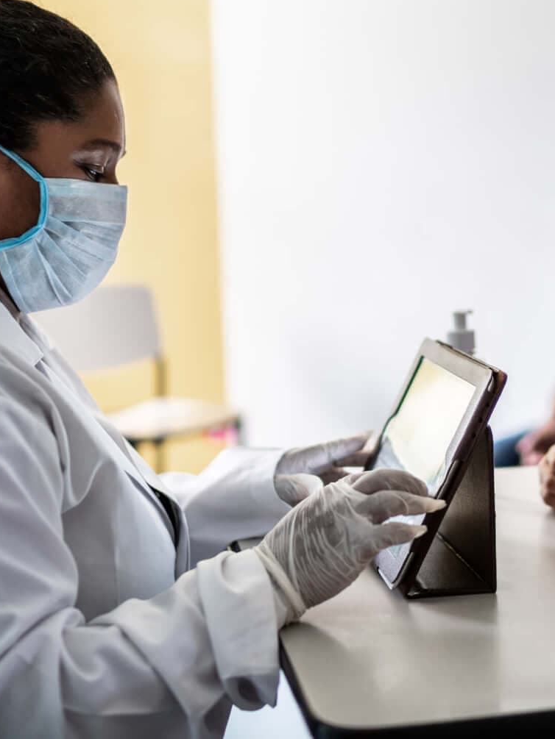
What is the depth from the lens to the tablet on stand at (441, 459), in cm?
110.0
